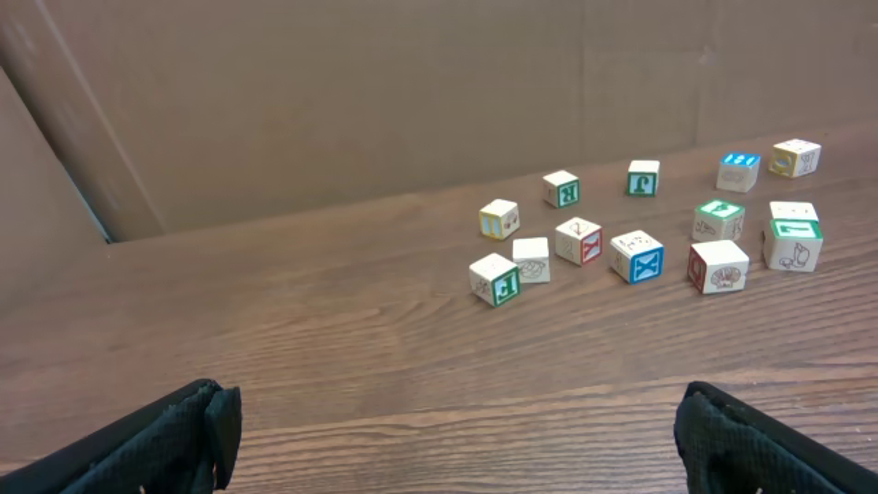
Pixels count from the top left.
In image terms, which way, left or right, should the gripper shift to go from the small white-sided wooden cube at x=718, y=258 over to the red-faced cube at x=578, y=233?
left
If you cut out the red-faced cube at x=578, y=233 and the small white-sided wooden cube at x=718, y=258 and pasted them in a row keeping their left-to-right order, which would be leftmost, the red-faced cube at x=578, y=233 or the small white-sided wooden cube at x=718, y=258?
the red-faced cube
